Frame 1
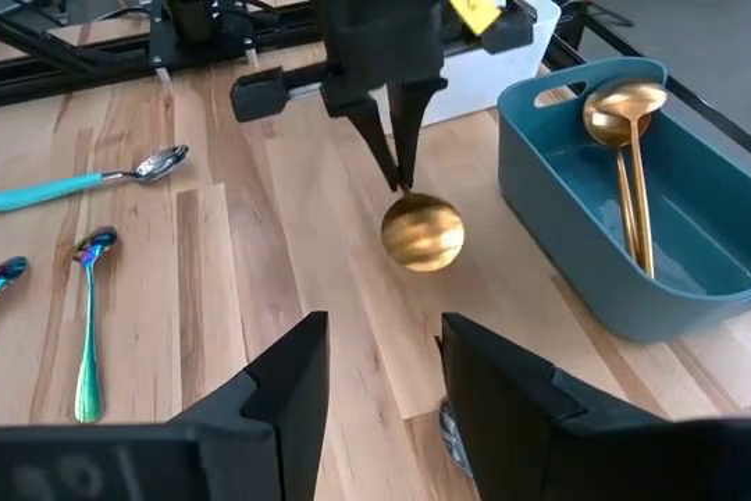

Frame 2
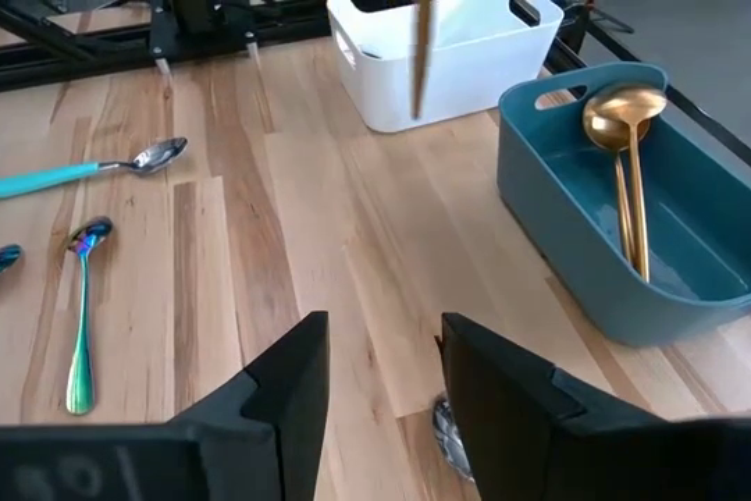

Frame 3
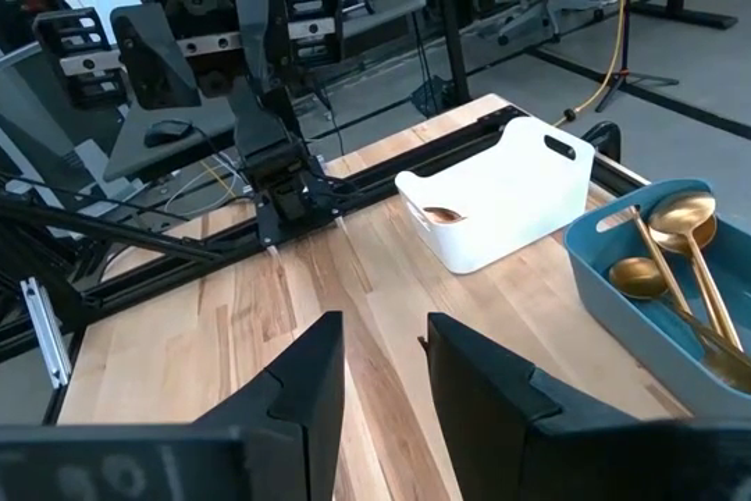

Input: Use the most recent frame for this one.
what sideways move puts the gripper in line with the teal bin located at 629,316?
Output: 7.8 inches to the right.
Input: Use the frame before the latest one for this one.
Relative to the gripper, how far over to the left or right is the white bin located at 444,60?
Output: 2.8 inches to the right.
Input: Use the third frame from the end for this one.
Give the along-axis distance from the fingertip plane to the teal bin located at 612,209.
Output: 9.9 inches.
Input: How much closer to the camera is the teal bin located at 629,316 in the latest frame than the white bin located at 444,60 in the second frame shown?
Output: 2.0 inches.
